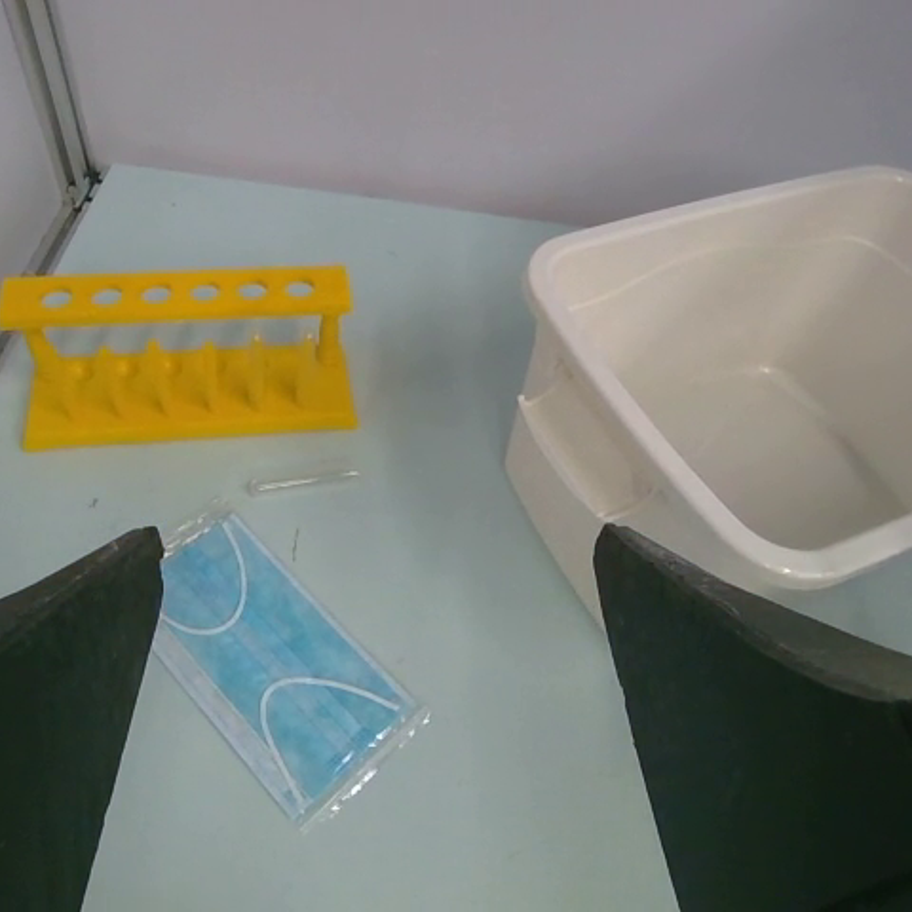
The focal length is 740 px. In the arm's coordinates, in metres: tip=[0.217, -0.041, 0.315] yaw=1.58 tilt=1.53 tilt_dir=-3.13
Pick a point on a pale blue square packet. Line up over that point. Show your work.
Pale blue square packet: pixel (310, 711)
Where the gripper would land: (334, 840)
Gap right in the picture ≈ -0.016 m
Gap up in the picture ≈ 0.068 m
Picture right, in the arm's axes = (cos(yaw), sin(yaw)) = (cos(1.58), sin(1.58)) = (-0.009, 1.000)
Picture up, in the arm's axes = (-sin(yaw), cos(yaw)) = (-1.000, -0.009)
Move = gap right × picture right + gap up × picture up = -0.016 × (-0.009, 1.000) + 0.068 × (-1.000, -0.009) = (-0.068, -0.017) m
Target = tip + move = (0.217, -0.041) + (-0.068, -0.017) = (0.149, -0.058) m
Distance to move = √((-0.068)² + (-0.017)²) = 0.070 m
Already lined up (within 0.02 m)? 0.070 ≥ 0.02, so no
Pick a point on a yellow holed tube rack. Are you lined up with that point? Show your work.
Yellow holed tube rack: pixel (154, 394)
Where the gripper would land: (334, 840)
Gap right in the picture ≈ -0.143 m
Gap up in the picture ≈ 0.287 m
Picture right, in the arm's axes = (cos(yaw), sin(yaw)) = (cos(1.58), sin(1.58)) = (-0.009, 1.000)
Picture up, in the arm's axes = (-sin(yaw), cos(yaw)) = (-1.000, -0.009)
Move = gap right × picture right + gap up × picture up = -0.143 × (-0.009, 1.000) + 0.287 × (-1.000, -0.009) = (-0.286, -0.146) m
Target = tip + move = (0.217, -0.041) + (-0.286, -0.146) = (-0.069, -0.187) m
Distance to move = √((-0.286)² + (-0.146)²) = 0.321 m
Lined up (within 0.02 m)? 0.321 ≥ 0.02, so no
